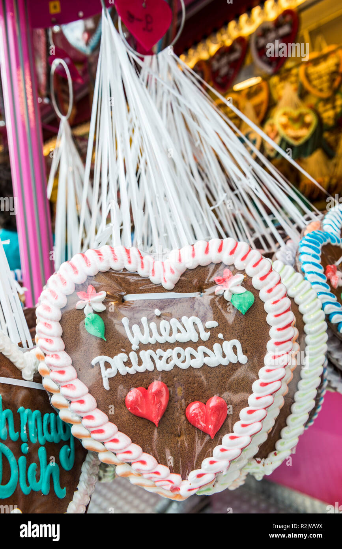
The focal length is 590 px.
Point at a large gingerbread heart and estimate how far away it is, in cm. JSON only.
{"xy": [168, 346], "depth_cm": 46.3}
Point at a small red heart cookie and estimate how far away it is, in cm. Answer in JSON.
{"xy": [148, 401], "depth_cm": 45.4}
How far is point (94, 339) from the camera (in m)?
0.454
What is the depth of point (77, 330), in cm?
45.4
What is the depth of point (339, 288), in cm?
57.1
